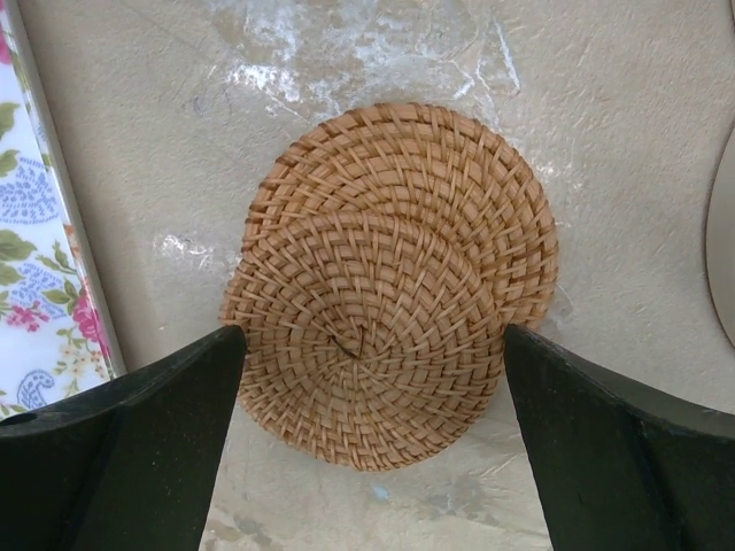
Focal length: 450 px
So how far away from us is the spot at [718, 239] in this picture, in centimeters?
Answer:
15.0 centimeters
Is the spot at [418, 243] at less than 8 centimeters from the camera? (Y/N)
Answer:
N
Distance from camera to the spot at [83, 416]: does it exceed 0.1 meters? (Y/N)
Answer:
N
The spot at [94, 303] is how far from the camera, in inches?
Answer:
6.0 inches
